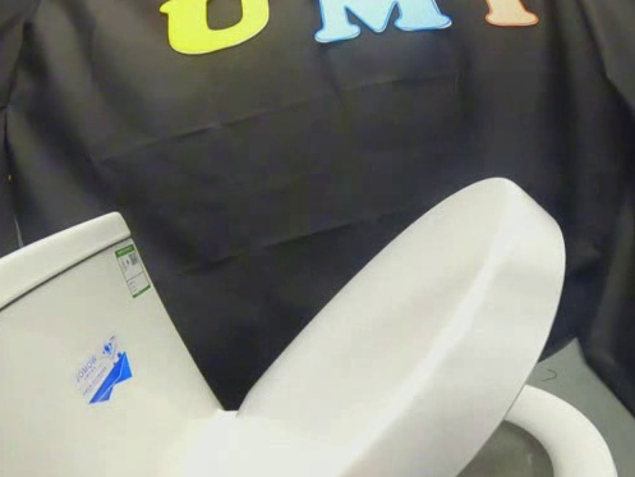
[request] How far back from the lens is the wall at [362, 150], in mm? No need to be exact.
[reply] ~1003 millimetres
[request] I want to know how far the spot at pixel [249, 160] is from the camera. Answer in mm. No need to be exact.
[reply] ~1011 millimetres
[request] is the spot at pixel [360, 37] behind the spot at pixel [99, 408] depth-wise
[reply] Yes
[request] Estimate depth: the spot at pixel [263, 183]. Answer in mm. No need to be exact.
[reply] ~1012 millimetres
